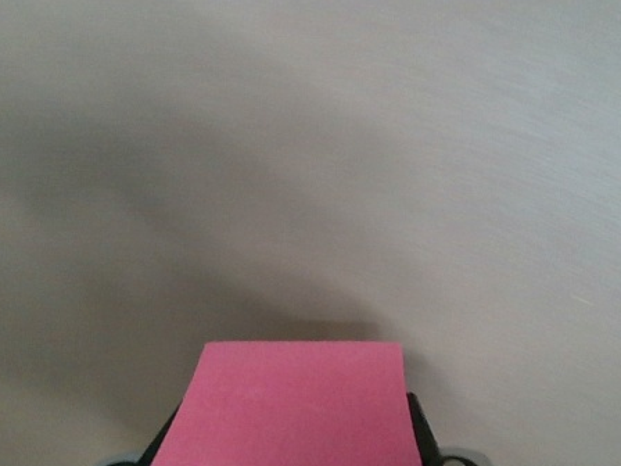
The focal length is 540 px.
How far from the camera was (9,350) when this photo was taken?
0.19 meters

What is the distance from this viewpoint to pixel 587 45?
0.504ft

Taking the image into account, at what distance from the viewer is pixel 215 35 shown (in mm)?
165

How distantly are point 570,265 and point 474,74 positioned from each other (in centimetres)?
6.7

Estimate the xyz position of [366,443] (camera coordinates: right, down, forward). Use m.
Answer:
(0.012, 0.044, 0.112)

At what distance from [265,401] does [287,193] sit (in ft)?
0.23

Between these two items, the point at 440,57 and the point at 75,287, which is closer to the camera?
the point at 440,57

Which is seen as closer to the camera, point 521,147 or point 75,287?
point 521,147

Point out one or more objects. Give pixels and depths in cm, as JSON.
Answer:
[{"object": "red-pink block", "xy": [283, 436], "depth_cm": 11.4}]

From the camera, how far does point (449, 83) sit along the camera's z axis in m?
0.16

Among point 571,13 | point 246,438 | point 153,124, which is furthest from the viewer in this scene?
point 153,124

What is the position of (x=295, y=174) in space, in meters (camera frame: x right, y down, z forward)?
(-0.004, -0.019, 0.170)

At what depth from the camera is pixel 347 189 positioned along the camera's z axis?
170mm

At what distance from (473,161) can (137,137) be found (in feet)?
0.35

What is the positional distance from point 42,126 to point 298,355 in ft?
0.37

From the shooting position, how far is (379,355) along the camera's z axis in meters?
0.15

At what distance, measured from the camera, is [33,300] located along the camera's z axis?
0.19 metres

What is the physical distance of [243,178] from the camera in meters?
0.17
